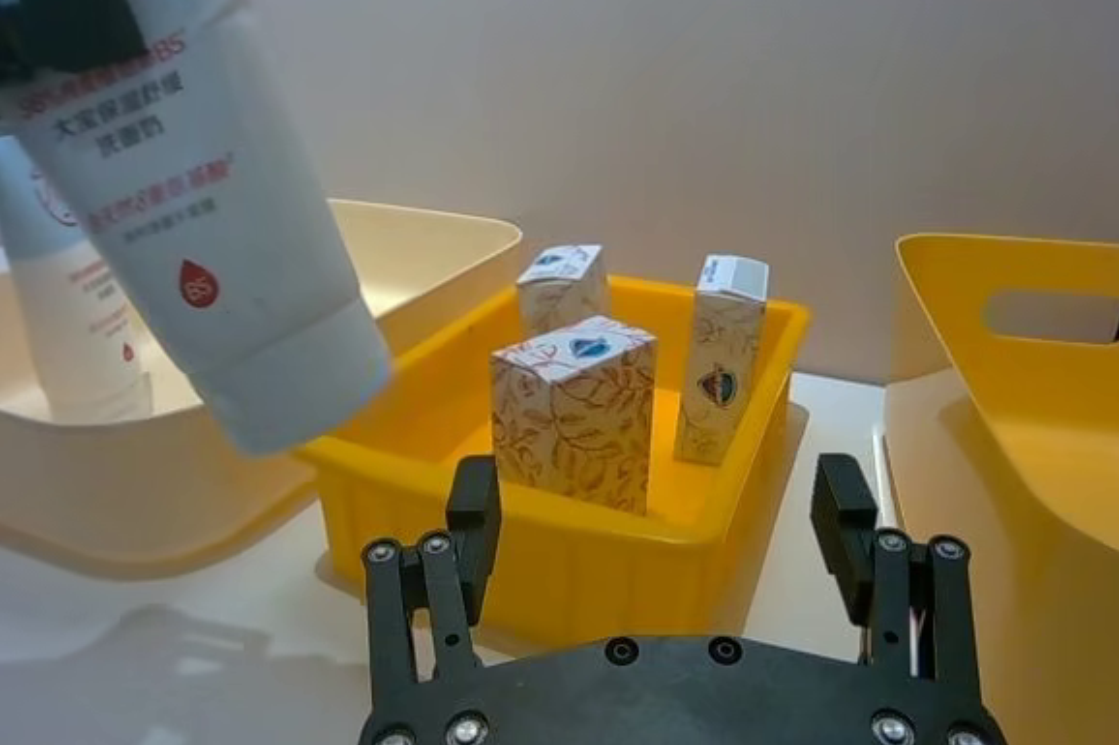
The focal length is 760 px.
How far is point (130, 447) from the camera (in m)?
0.30
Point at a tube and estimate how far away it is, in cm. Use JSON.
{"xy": [171, 148], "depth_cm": 17.3}
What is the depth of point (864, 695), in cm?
11.2
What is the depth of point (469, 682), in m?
0.12
